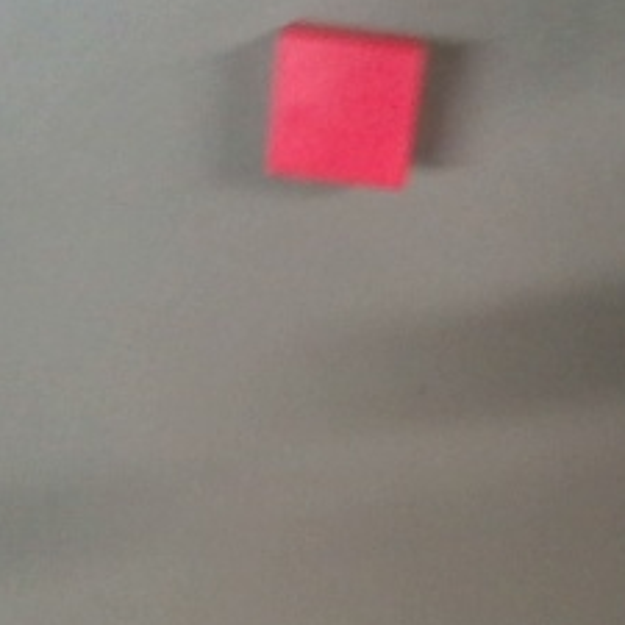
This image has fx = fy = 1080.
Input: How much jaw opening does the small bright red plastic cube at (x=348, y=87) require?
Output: The width across the small bright red plastic cube at (x=348, y=87) works out to 1.4 inches.
